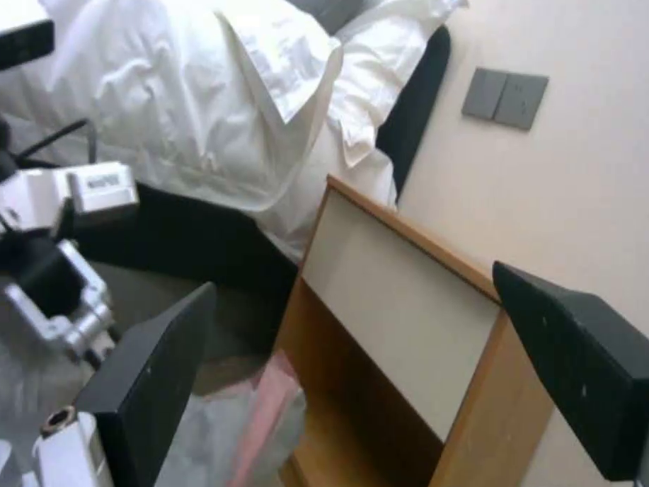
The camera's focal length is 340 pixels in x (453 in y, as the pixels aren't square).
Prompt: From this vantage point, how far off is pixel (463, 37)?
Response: Close to 90.1 cm.

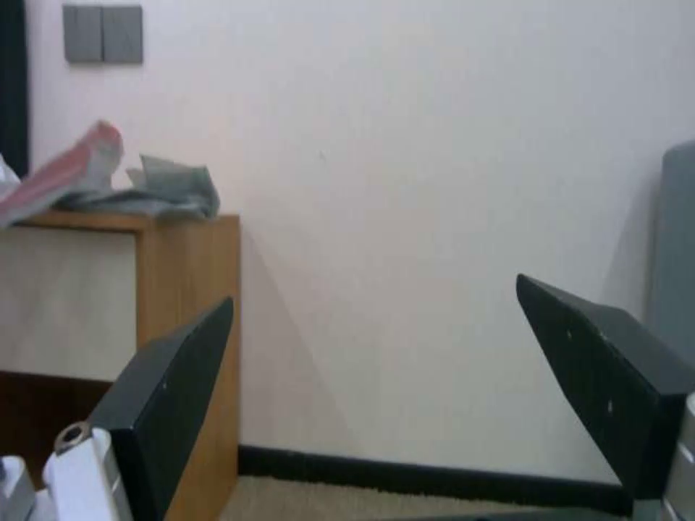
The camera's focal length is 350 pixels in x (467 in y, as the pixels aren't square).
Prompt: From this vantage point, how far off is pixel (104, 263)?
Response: Close to 44.4 cm.

